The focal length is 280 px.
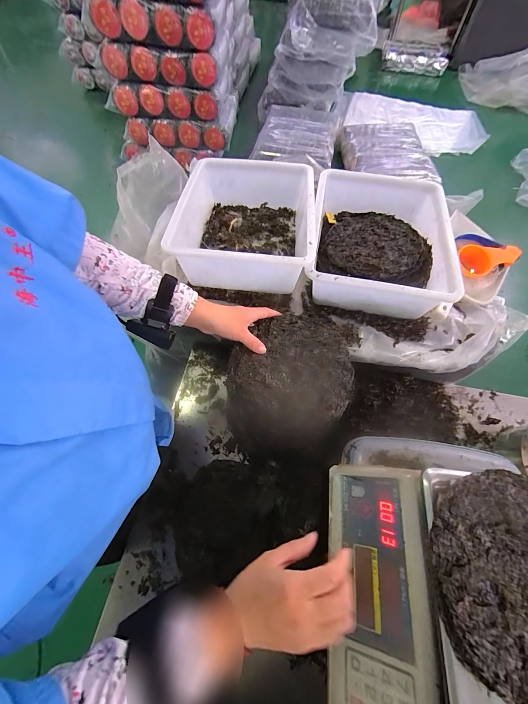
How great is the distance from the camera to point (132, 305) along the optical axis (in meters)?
0.39

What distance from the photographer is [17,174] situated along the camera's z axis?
0.29m

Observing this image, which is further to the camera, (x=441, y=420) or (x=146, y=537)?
(x=441, y=420)

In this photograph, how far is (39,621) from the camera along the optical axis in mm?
305

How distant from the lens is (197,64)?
1.68 metres

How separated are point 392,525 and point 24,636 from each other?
430 mm

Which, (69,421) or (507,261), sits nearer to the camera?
(69,421)

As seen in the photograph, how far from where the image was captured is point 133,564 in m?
0.55

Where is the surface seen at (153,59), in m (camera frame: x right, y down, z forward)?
(-0.658, -1.750, 1.697)

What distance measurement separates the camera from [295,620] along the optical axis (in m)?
0.26

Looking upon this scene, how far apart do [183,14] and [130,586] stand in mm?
2461

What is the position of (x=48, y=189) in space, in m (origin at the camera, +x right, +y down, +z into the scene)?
(-0.239, -0.180, 0.315)

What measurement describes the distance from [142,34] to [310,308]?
2.15 meters

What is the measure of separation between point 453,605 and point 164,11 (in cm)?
253.4

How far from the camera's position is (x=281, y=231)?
0.71m

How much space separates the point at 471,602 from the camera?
0.912 ft

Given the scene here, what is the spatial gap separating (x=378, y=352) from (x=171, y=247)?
1.489ft

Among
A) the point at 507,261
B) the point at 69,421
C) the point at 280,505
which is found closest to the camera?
the point at 69,421

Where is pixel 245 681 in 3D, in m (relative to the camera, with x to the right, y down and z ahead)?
(-0.033, 0.580, 0.500)

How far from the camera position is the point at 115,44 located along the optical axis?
1.69 meters

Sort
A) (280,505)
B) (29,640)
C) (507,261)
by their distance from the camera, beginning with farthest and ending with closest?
(507,261)
(280,505)
(29,640)

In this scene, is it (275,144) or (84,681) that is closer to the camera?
(84,681)

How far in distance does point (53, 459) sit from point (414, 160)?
266.0cm
